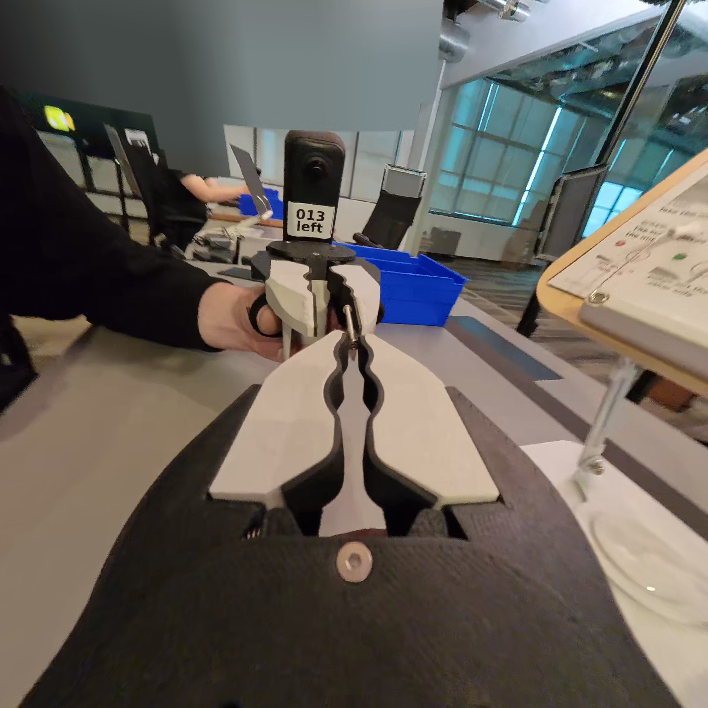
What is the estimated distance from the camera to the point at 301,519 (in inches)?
8.52

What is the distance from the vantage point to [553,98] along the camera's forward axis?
4.741m

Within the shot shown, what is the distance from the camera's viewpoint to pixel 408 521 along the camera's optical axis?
2.82 inches

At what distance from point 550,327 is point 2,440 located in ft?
12.380

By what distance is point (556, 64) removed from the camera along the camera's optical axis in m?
3.730

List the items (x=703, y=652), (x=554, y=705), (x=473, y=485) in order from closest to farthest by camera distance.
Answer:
(x=554, y=705) → (x=473, y=485) → (x=703, y=652)

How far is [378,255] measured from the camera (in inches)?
27.35

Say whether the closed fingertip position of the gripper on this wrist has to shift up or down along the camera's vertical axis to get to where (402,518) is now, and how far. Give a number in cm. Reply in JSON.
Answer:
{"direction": "down", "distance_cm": 4.8}

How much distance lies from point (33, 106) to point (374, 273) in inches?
168.35

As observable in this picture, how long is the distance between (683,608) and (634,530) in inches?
2.06

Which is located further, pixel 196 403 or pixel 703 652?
pixel 196 403

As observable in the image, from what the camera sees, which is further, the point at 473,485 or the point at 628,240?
the point at 628,240

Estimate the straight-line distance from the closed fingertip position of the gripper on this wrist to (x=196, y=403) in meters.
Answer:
0.232

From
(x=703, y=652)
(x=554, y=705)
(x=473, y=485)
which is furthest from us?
(x=703, y=652)

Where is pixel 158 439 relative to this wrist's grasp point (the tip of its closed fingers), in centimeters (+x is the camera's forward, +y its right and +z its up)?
(11.3, -17.0, -8.2)

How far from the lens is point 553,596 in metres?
0.047

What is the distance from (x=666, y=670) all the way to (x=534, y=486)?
9.20 inches

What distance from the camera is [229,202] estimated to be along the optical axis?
213.0 centimetres

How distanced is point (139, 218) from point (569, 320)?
4.366 m

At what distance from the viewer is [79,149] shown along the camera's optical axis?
2955mm

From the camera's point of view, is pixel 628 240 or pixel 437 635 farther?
pixel 628 240

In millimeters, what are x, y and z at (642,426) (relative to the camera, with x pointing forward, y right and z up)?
(400, 389, -98)

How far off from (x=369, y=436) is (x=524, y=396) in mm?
416

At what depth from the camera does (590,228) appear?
482.3 centimetres

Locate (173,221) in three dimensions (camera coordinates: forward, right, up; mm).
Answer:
(2009, -1218, 899)

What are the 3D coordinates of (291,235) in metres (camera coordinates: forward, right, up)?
(0.260, -0.055, 0.103)

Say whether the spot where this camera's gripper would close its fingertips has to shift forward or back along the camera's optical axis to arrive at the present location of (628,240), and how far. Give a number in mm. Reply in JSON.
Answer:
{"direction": "forward", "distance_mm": 99}
